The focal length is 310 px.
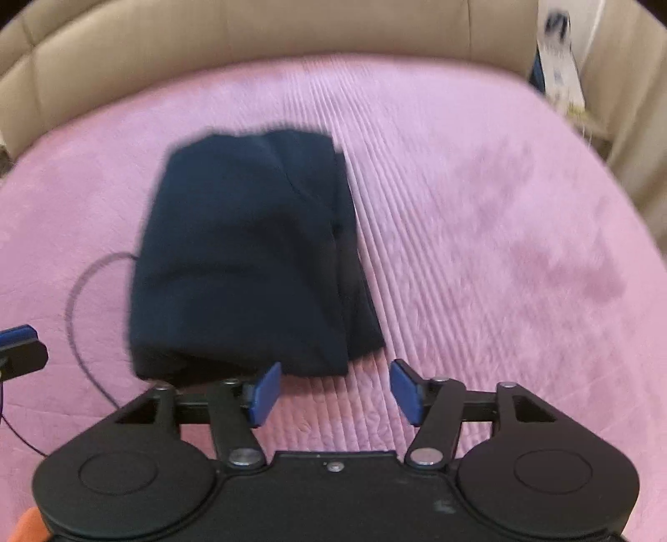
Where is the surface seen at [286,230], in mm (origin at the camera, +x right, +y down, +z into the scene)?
(-49, -55, 279)

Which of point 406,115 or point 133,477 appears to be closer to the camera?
point 133,477

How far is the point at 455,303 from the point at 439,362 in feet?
0.21

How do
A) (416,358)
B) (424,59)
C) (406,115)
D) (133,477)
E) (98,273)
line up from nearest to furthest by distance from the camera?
1. (133,477)
2. (416,358)
3. (98,273)
4. (406,115)
5. (424,59)

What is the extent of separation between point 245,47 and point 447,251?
70.1cm

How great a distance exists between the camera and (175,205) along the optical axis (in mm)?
286

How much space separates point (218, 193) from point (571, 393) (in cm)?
41.9

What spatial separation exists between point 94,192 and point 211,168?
1.020ft

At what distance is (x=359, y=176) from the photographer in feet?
1.25

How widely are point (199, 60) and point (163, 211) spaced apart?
592 mm

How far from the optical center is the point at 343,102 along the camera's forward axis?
19.20 inches

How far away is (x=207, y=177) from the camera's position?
0.30 m

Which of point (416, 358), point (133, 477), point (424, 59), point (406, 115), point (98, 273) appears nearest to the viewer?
point (133, 477)

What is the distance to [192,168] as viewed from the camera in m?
0.30

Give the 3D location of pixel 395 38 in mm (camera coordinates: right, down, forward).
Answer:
(145, -652, 599)

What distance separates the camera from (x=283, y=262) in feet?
0.89

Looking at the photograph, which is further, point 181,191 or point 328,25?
point 328,25

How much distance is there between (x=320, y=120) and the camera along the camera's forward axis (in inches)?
17.96

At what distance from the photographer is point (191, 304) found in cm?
25.2

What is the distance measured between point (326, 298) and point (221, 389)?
0.18 metres

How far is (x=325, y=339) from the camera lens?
25.2 cm

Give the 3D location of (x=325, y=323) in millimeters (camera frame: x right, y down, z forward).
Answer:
(-12, 28, 258)

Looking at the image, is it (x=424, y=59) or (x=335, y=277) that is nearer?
(x=335, y=277)
